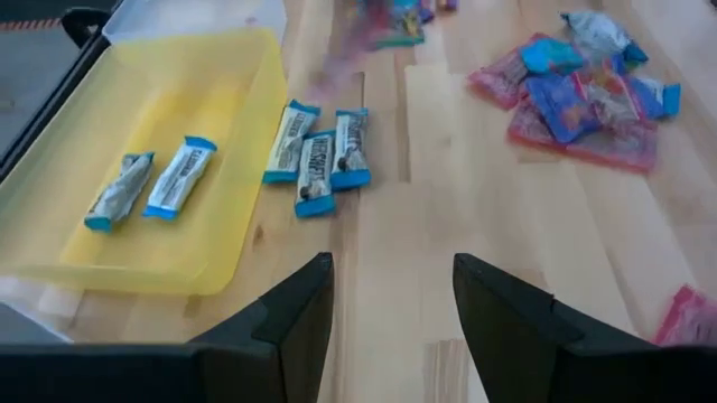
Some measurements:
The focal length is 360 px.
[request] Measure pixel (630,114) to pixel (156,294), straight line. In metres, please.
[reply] 0.398 metres.
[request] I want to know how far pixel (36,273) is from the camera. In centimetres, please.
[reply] 24.4 centimetres.
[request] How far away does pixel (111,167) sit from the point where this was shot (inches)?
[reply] 14.6 inches.
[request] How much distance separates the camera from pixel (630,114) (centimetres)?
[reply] 28.4 centimetres.
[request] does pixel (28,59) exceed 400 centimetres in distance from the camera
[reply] No.
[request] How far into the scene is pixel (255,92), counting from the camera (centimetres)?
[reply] 30.7 centimetres.
